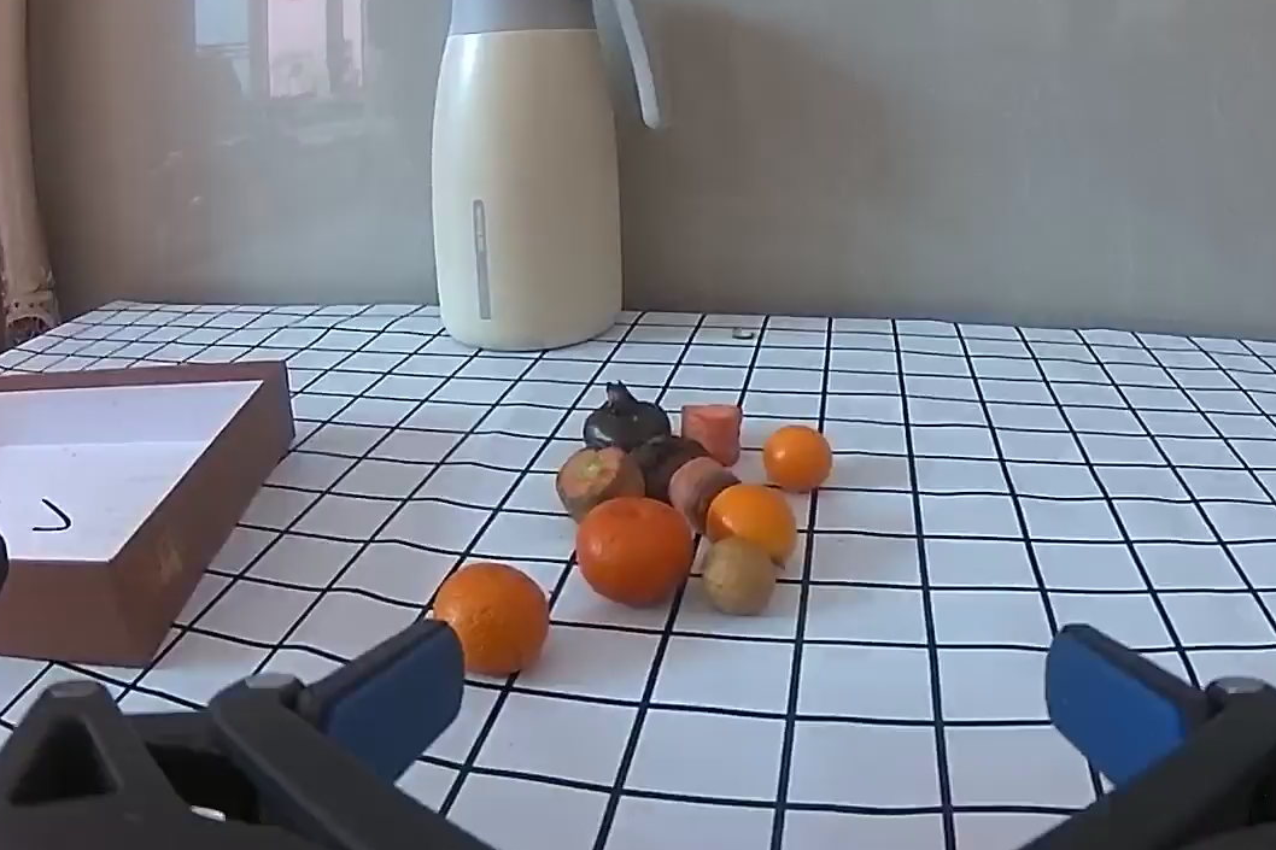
**Question:** If the cream thermos jug rolls and bumps the brownish-green fruit near column 736, row 575, does the brownish-green fruit near column 736, row 575 get pushed right or left as the camera sees it?
**Answer:** right

**Question:** Suppose something hits the cream thermos jug on the side next to the brownish-green fruit near column 736, row 575. Does the cream thermos jug move left or right in the image?
**Answer:** left

**Question:** If a hook dragged the shallow brown cardboard tray near column 106, row 613 horizontally until it reached the nearer side edge of the picture, would it move right or left?
**Answer:** left

**Question:** Would the brownish-green fruit near column 736, row 575 have a smaller row number than the cream thermos jug in an image array where row 0 is the top?
**Answer:** no

